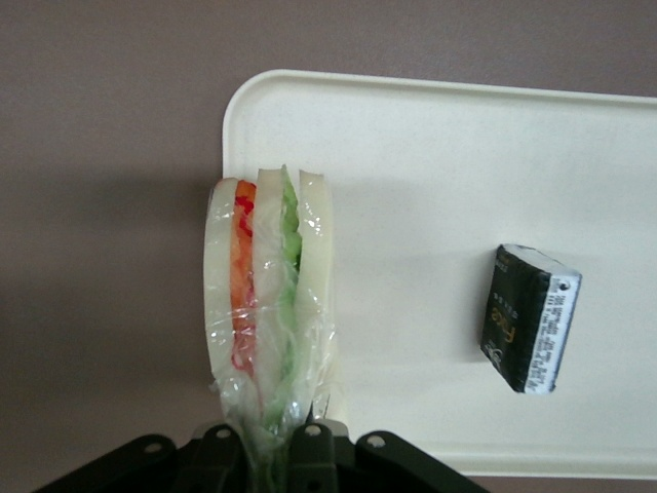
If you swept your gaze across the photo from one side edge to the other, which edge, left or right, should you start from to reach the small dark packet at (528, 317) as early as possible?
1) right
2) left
1
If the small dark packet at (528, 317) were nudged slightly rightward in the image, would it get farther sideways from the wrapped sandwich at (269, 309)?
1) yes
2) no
1
